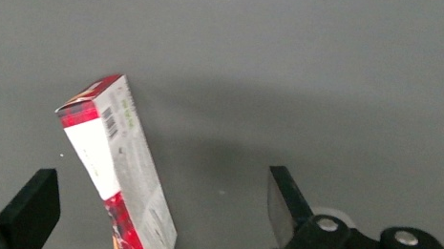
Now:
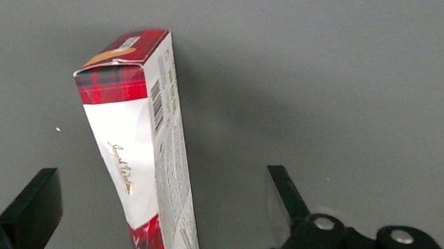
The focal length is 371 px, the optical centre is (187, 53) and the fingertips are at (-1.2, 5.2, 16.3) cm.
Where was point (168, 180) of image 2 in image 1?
[134, 174]
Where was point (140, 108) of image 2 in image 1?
[95, 124]
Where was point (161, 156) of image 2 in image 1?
[123, 157]
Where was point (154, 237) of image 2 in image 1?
[119, 205]
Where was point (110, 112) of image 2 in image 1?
[79, 129]
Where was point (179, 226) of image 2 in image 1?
[148, 206]
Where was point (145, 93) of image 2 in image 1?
[97, 115]
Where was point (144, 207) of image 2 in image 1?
[109, 186]
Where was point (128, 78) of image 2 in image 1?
[86, 108]
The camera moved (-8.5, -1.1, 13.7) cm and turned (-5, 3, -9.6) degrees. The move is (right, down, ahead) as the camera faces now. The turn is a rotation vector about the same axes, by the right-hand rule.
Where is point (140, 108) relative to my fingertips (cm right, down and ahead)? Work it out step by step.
Same point in image 1: (95, 124)
Lens distortion: small
Corrected for the turn = (95, 124) rotated by (5, -3, 9.6) degrees = (67, 74)
Disparity in x = 67 - 140 = -73 px
Pixels from centre = 67 - 187 = -120 px
Depth = (focal length · move right - pixels from centre · move ahead) / disparity = (371 · (-8.5) - (-120) · 13.7) / (-73) = (-3153.5 - (-1644)) / (-73) = -1509.5 / (-73) = 20.7 cm
Right of the camera = (x - centre x) · depth / focal length = (140 - 187) · 20.7 / 371 = -2.6 cm
Down from the camera = (y - centre y) · depth / focal length = (108 - 53) · 20.7 / 371 = 3.1 cm
From the fingertips = (right, down, depth) - fingertips = (-2.6, 3.1, 20.7) - (-1.2, 5.2, 16.3) = (-1.4, -2.1, 4.4) cm
Would the fingertips close on that exact spot? no
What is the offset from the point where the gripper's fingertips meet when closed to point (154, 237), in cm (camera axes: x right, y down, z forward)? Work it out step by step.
Same point in image 1: (119, 205)
Lens distortion: small
Corrected for the turn = (119, 205) rotated by (5, -3, 9.6) degrees = (80, 156)
Disparity in y = 156 - 237 = -81 px
Pixels from centre = 156 - 53 = 103 px
Depth = (focal length · move down - pixels from centre · move ahead) / disparity = (371 · (-1.1) - 103 · 13.7) / (-81) = (-408.1 - 1411.1) / (-81) = -1819.2 / (-81) = 22.5 cm
Right of the camera = (x - centre x) · depth / focal length = (154 - 187) · 22.5 / 371 = -2.0 cm
Down from the camera = (y - centre y) · depth / focal length = (237 - 53) · 22.5 / 371 = 11.2 cm
From the fingertips = (right, down, depth) - fingertips = (-2.0, 11.2, 22.5) - (-1.2, 5.2, 16.3) = (-0.8, 6.0, 6.2) cm
Would the fingertips close on that exact spot? no
